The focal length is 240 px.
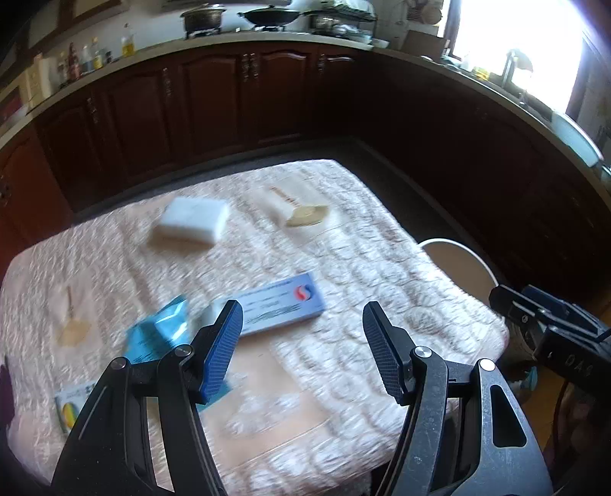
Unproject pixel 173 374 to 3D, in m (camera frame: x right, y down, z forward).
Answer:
(-0.041, 0.041, 0.060)

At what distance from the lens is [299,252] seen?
0.300 meters

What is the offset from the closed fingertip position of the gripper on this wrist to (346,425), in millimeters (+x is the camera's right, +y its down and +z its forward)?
(36, 106, 17)

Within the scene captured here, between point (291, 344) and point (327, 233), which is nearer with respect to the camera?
point (291, 344)

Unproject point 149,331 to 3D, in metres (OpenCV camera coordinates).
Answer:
(-0.143, 0.077, 0.178)

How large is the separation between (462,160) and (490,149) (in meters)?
0.191

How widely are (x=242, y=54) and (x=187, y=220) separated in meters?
1.104

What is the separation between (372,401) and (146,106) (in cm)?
132.4

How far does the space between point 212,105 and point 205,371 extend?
4.251 feet

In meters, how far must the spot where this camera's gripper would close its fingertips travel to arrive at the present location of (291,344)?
0.112

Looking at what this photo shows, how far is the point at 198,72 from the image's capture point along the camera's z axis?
2.670 feet

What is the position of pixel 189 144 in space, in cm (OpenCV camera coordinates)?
(-61.8, -57.8, 109.6)

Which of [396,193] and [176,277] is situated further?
[396,193]

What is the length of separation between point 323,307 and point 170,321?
0.152 m

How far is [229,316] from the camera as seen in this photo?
0.100 meters

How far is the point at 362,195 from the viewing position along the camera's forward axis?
37.7 centimetres

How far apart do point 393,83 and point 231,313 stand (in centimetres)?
156.6

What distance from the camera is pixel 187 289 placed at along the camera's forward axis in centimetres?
25.4

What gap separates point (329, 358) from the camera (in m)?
0.217

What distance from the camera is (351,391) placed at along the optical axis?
0.184 metres

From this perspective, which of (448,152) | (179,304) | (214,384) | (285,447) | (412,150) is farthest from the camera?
(412,150)

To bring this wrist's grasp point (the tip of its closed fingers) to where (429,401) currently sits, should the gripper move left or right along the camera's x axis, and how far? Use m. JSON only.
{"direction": "right", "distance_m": 0.037}

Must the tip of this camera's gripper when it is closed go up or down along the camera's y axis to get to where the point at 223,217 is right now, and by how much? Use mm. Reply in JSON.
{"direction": "up", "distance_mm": 78}

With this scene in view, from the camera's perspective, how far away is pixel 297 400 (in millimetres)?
183

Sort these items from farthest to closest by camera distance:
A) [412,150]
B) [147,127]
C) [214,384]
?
[412,150] > [147,127] > [214,384]

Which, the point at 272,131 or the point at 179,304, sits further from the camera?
the point at 272,131

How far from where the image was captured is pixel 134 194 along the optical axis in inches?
42.90
